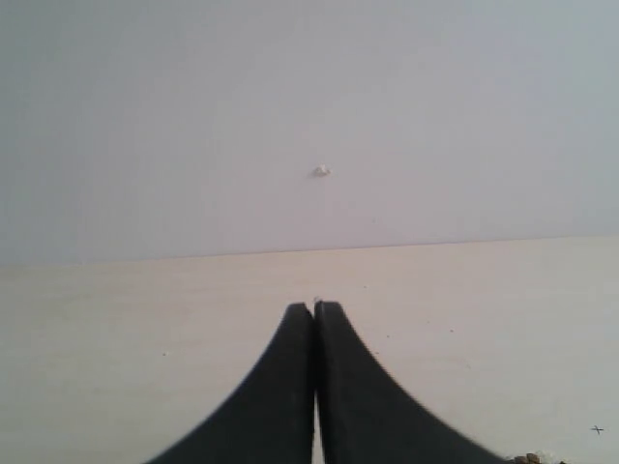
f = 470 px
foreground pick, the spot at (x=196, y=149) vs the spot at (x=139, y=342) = the spot at (x=139, y=342)
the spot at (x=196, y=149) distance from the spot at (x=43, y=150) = 18.6 cm
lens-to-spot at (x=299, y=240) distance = 71.6 cm
